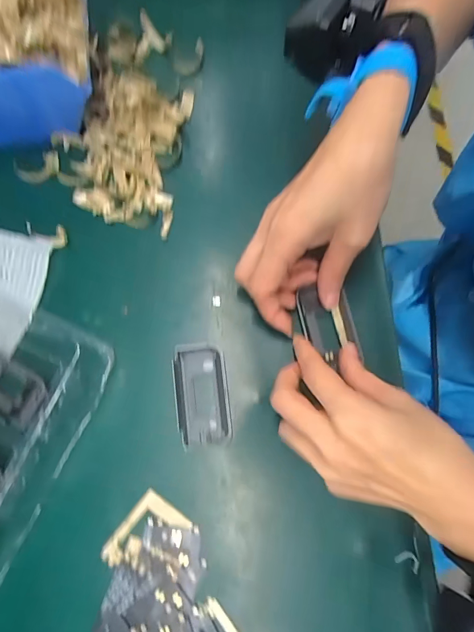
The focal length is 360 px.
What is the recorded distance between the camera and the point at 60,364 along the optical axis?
239mm

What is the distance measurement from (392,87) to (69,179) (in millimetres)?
250

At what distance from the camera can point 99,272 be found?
305mm

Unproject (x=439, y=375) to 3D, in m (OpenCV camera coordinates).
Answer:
(0.207, 0.066, 0.354)

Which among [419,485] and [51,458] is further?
[51,458]

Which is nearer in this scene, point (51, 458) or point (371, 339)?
point (51, 458)

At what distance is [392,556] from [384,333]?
165mm

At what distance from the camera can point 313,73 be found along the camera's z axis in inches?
10.94

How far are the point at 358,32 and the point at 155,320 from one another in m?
0.22

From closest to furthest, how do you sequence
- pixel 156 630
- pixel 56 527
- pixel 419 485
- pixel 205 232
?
pixel 419 485, pixel 156 630, pixel 56 527, pixel 205 232

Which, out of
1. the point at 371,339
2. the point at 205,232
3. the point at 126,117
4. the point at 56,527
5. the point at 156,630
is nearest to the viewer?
the point at 156,630

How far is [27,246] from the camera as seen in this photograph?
1.003ft

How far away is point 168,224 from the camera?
1.050 feet

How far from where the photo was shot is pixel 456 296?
1.230 ft

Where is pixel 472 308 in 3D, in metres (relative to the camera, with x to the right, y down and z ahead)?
(0.231, -0.002, 0.353)

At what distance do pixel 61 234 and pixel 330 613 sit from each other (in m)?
0.35

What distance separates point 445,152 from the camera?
124.0cm

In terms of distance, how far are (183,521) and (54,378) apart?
0.13 meters

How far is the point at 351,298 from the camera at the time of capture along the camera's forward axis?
29.2cm

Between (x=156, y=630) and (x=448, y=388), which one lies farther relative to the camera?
(x=448, y=388)

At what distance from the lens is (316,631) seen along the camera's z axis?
0.673 ft

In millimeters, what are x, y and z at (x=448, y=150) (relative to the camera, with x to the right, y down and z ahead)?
(671, -491, 1248)

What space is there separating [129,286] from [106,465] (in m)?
0.14
